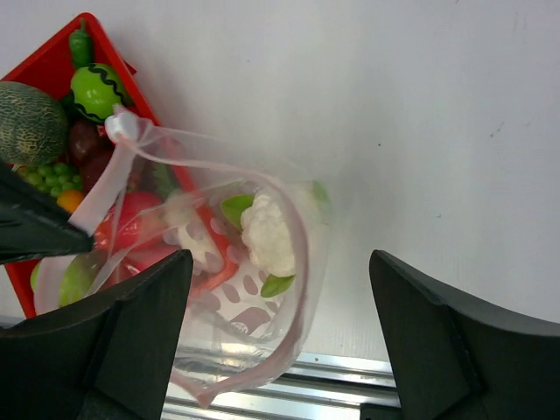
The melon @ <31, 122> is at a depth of 0.442 metres.
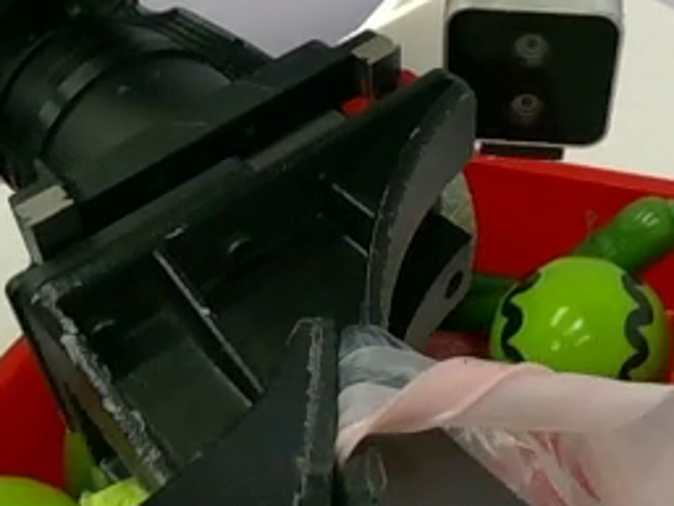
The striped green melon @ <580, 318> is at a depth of 0.446 metres.
